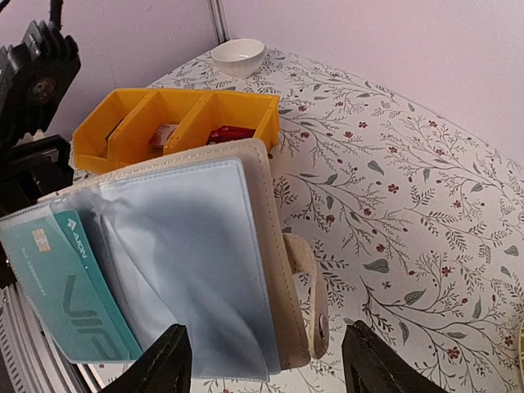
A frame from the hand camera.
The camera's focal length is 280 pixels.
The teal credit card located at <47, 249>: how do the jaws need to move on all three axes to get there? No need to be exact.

4 inches left, 1 inch up, 1 inch forward

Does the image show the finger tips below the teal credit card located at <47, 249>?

yes

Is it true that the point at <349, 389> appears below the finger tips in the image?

yes

